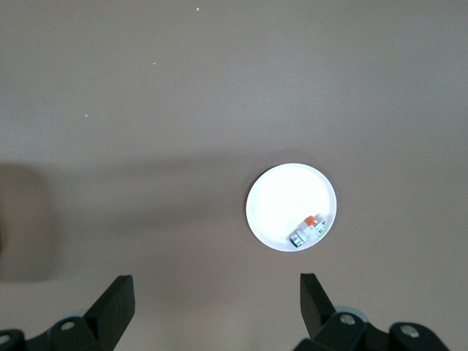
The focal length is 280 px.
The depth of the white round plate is 58 cm.
